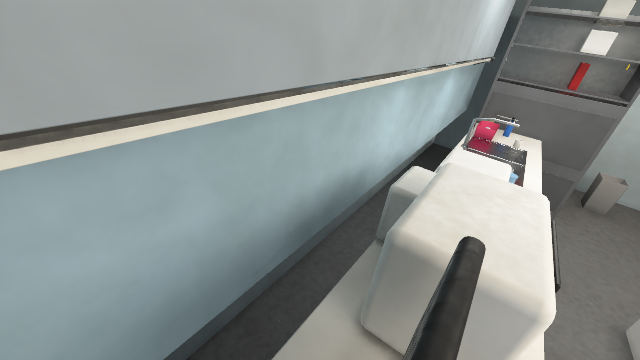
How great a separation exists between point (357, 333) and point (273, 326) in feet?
3.696

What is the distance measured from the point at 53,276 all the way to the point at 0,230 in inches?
5.01

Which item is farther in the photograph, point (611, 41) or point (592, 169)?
point (592, 169)

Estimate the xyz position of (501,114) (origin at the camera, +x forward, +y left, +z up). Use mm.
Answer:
(3517, -2249, 812)

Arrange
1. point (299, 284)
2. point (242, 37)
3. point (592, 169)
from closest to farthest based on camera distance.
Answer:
point (242, 37) → point (299, 284) → point (592, 169)

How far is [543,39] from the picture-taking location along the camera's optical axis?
3.439 meters

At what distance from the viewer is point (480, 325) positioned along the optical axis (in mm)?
722

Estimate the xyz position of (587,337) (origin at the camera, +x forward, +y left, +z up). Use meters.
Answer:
(2.172, -2.046, -1.205)

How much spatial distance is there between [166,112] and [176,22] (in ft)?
0.554

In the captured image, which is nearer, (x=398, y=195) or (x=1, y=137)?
(x=1, y=137)

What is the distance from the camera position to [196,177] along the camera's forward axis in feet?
2.213

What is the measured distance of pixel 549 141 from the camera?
3336 millimetres

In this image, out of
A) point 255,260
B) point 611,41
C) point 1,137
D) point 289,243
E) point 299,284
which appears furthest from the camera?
point 611,41

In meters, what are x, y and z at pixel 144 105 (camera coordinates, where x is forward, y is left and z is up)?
(0.388, 0.240, 0.102)

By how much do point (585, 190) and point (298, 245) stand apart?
5.310 meters

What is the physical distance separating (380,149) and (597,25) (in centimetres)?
343.4

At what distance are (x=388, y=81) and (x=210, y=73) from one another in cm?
86.8

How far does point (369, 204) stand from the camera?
3.369m

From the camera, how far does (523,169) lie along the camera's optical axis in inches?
98.63

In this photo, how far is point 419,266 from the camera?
0.767 metres

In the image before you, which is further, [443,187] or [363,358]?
[443,187]

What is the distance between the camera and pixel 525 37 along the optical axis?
352.7 centimetres

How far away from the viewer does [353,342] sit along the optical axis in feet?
3.159
